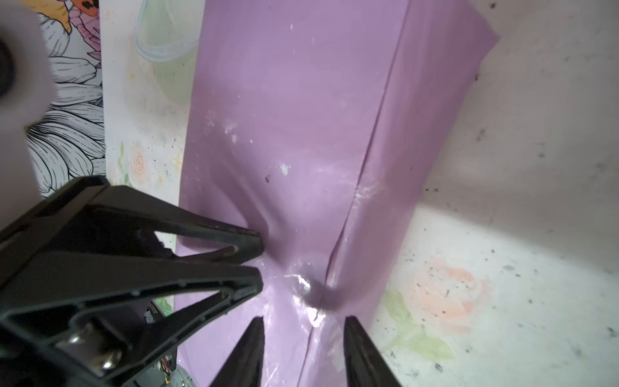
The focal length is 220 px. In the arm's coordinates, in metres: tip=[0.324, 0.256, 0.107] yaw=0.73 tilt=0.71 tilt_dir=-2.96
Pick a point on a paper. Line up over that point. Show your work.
Paper: at (301, 116)
Where the gripper would land: (314, 316)
Error right in the picture ~ -0.006 m
Error up in the picture ~ 0.086 m
Picture right, in the arm's axes = (cos(yaw), sin(yaw)) = (cos(0.73), sin(0.73)) = (0.745, 0.667)
Picture up, in the arm's axes = (-sin(yaw), cos(yaw)) = (-0.667, 0.745)
Move = error right * picture right + error up * picture up = -0.006 * (0.745, 0.667) + 0.086 * (-0.667, 0.745) = (-0.062, 0.060) m
Target = tip + move = (0.324, 0.256) + (-0.062, 0.060) = (0.262, 0.316) m
Length of the move = sqrt((-0.062)**2 + 0.060**2) = 0.086 m
Lined up to begin with (within 0.02 m)? 0.086 >= 0.02, so no
